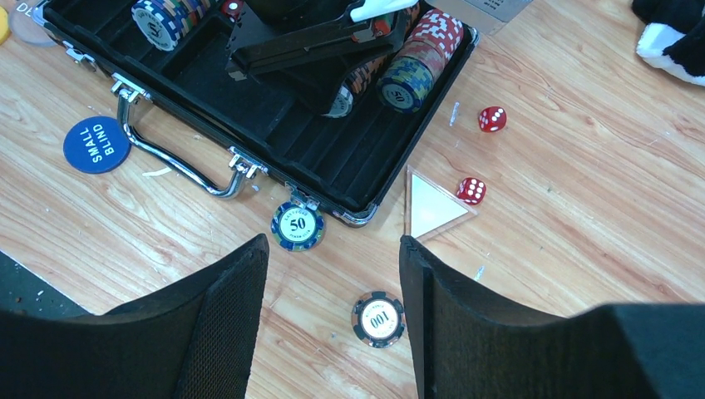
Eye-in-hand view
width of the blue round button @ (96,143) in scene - 44 millimetres
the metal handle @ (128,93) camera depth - 259 millimetres
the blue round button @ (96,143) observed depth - 274 millimetres
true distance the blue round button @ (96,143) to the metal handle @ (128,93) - 51 millimetres
